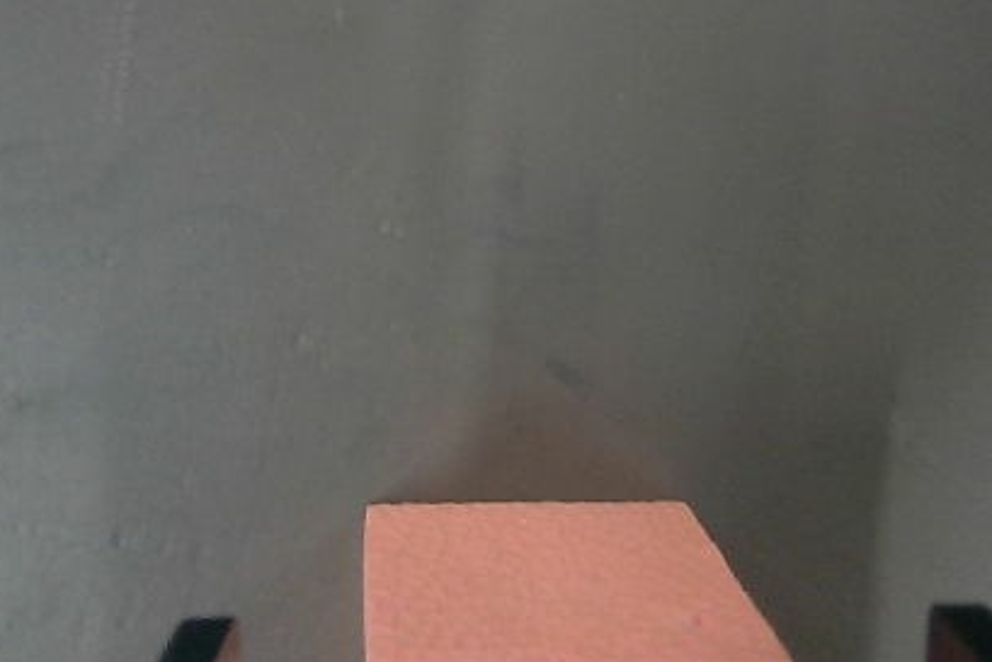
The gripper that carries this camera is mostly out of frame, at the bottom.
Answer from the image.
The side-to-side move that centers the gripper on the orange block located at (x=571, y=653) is 0.001 metres to the left.
